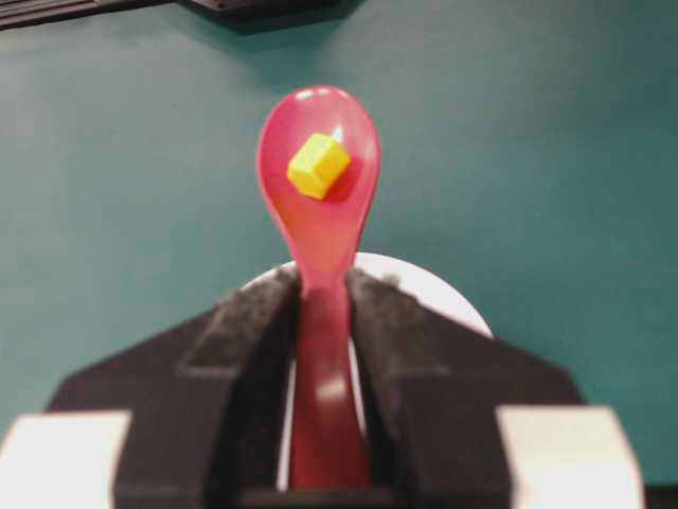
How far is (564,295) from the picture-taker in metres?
0.408

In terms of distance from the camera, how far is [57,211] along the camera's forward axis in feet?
1.599

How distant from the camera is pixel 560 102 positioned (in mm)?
502

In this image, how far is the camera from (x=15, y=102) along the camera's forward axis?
562 mm

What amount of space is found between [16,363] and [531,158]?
358 mm

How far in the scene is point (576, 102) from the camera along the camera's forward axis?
1.641ft

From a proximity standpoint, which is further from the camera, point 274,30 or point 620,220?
point 274,30

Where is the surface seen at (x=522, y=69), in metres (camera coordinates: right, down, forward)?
(0.144, -0.149, 0.526)

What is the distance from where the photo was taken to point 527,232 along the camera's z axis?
43.7cm

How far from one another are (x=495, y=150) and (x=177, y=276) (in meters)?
0.234

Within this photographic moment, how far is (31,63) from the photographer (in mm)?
591

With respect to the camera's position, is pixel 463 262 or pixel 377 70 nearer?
pixel 463 262

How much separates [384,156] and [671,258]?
0.197 metres

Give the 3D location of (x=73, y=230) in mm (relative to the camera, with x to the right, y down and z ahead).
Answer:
(-180, -23, 475)

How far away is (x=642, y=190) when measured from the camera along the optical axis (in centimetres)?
44.8

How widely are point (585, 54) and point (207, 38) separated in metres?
0.308

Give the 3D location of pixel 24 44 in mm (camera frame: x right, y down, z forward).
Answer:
(-274, -195, 608)

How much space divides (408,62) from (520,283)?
220 millimetres

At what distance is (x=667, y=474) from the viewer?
343 mm

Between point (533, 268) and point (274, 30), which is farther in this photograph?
point (274, 30)

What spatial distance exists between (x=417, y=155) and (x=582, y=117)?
0.122m
